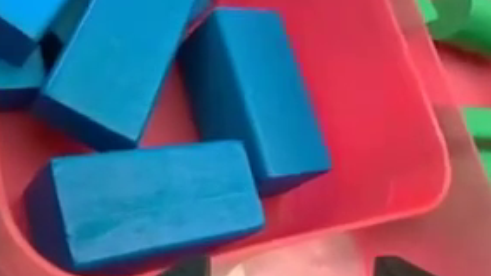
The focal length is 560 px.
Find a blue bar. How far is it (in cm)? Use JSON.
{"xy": [238, 65], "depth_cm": 18.4}
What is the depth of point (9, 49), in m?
0.153
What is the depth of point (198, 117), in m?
0.201
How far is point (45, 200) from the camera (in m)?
0.147
